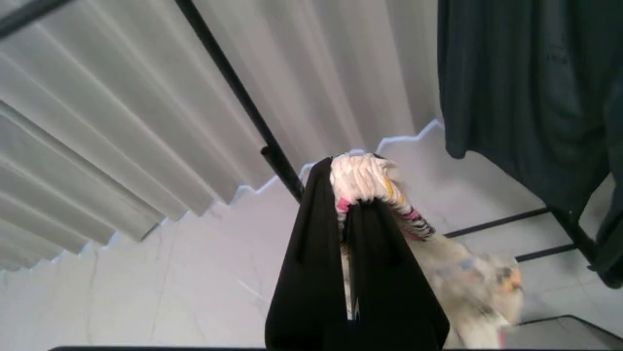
Q: I wonder if the spot at x=111, y=157 is further away from the camera than the spot at x=38, y=319.
A: no
Q: Given the spot at x=107, y=241 and the spot at x=127, y=68, return the one farther from the camera.
A: Of the spot at x=107, y=241 and the spot at x=127, y=68, the more distant from the viewpoint is the spot at x=107, y=241.
Q: How far is the spot at x=59, y=317 from me, looking through this camera?
A: Judging by eye, the spot at x=59, y=317 is 1.62 metres from the camera.
Q: Are the camera and the spot at x=129, y=237 separated by more than 4 metres?
A: no
Q: what depth is the spot at x=510, y=111 at
A: Judging by eye, the spot at x=510, y=111 is 0.66 metres from the camera.
